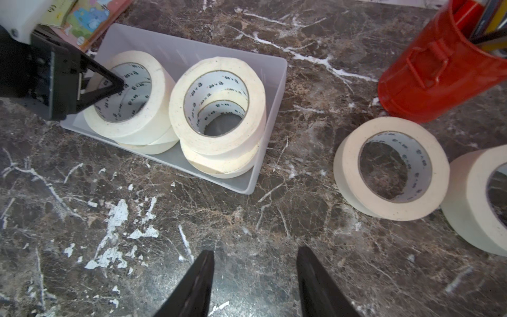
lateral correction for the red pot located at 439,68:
Right
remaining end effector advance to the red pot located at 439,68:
13.3 centimeters
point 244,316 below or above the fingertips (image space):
Below
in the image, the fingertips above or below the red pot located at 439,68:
Below
